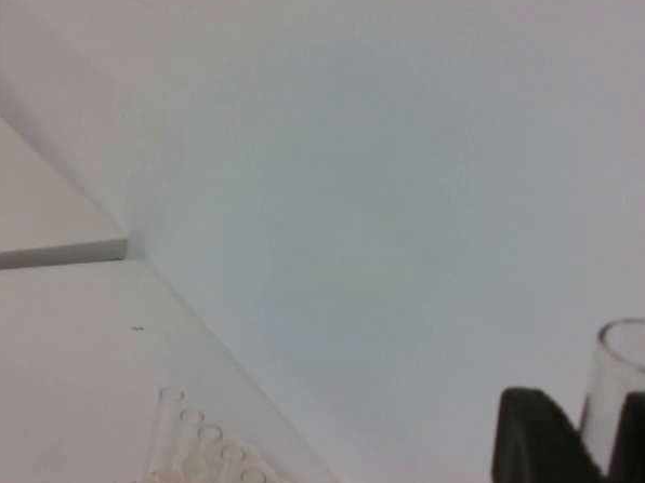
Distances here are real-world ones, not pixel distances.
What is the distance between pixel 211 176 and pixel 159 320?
18.8 cm

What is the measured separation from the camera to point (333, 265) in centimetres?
62.9

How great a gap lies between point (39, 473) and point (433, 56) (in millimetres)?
475

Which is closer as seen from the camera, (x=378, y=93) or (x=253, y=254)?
(x=378, y=93)

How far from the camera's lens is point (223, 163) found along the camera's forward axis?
74.9 cm

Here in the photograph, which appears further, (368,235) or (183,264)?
(183,264)

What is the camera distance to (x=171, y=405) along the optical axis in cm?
44.0

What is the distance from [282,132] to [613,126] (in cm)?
33.2

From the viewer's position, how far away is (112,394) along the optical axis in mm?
661

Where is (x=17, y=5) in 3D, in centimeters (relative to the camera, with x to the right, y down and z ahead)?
(-52.3, -40.6, 113.8)

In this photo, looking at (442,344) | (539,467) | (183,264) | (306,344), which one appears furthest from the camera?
(183,264)

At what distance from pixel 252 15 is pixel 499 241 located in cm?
36.6

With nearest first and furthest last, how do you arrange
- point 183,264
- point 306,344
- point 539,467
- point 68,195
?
point 539,467 → point 306,344 → point 183,264 → point 68,195

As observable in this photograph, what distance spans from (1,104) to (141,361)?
767 mm

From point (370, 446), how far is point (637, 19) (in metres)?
0.413

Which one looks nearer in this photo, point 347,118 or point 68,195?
point 347,118

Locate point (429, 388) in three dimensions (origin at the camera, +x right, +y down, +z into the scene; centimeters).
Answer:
(9.0, 12.5, 55.3)

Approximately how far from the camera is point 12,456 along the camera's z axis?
0.559m

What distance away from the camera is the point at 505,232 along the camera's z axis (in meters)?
0.489

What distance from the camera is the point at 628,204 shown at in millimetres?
424

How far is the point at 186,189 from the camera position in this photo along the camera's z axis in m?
0.811

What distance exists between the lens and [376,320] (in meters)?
0.593

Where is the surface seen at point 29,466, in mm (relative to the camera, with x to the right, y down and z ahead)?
(-249, 192, 555)
